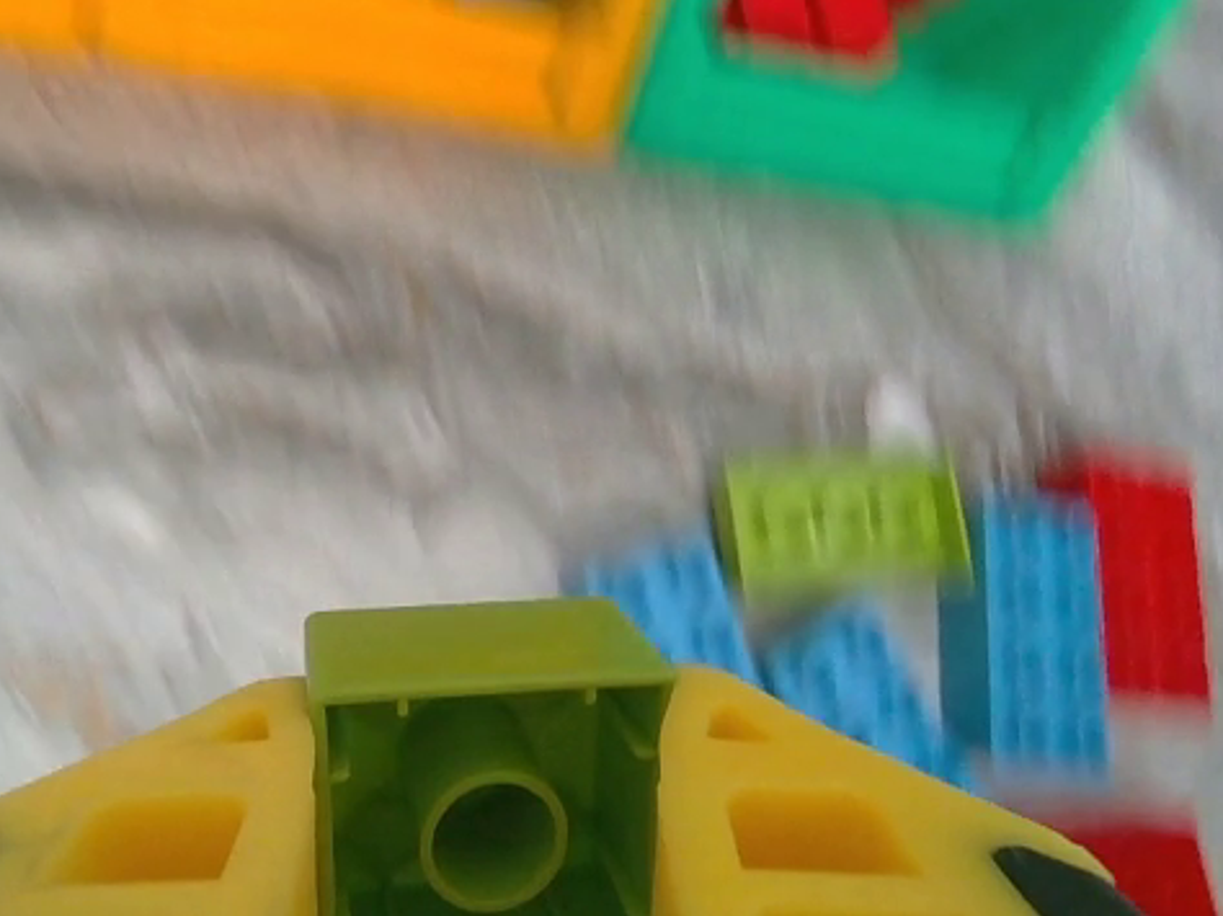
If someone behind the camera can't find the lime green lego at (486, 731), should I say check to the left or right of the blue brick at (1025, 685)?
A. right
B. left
B. left
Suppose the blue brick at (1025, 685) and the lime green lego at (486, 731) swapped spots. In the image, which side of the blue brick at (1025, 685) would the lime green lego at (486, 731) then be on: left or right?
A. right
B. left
A. right
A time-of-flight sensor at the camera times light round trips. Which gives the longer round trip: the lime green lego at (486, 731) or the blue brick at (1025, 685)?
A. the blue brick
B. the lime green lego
A. the blue brick
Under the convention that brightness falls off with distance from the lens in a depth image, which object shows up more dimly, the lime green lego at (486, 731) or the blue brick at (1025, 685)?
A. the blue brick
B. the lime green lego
A. the blue brick
